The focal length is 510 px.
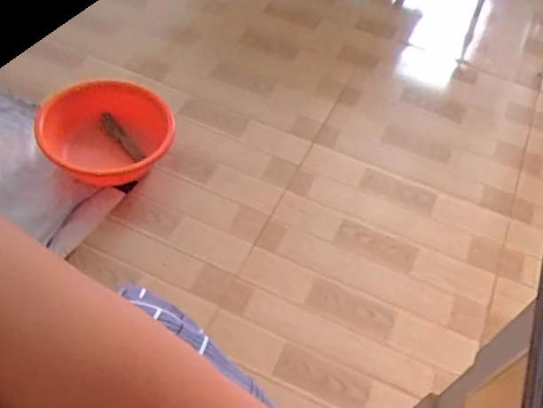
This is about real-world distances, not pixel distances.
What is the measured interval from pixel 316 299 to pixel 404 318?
22.2 centimetres

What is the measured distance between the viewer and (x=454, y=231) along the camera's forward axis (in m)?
1.427

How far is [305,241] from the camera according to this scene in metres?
1.390

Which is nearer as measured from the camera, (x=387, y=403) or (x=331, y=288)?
(x=387, y=403)

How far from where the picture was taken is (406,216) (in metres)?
1.474

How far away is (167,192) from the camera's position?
1.458 m

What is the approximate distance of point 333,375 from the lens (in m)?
1.147

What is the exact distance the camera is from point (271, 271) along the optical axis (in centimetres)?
132.8

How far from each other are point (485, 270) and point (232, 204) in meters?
0.708

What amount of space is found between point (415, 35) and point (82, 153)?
183.0 centimetres

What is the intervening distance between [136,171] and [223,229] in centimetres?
30.3

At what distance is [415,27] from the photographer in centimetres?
261.0

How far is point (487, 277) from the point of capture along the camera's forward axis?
1.355 m

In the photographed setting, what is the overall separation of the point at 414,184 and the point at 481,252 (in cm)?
27.4

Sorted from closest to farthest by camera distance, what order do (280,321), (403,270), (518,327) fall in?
(518,327) < (280,321) < (403,270)

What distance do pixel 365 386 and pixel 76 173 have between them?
2.905ft

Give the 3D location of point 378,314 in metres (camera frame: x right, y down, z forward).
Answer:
(0.262, 0.270, 1.259)

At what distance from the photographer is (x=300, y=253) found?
136.4 centimetres

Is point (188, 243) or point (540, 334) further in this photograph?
point (188, 243)

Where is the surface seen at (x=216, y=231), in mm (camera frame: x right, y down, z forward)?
(-151, 76, 1403)

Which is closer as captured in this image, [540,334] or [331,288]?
[540,334]

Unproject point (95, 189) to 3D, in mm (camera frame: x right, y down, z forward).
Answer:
(-483, -40, 1410)

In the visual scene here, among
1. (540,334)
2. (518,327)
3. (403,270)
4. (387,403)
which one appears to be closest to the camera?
(540,334)
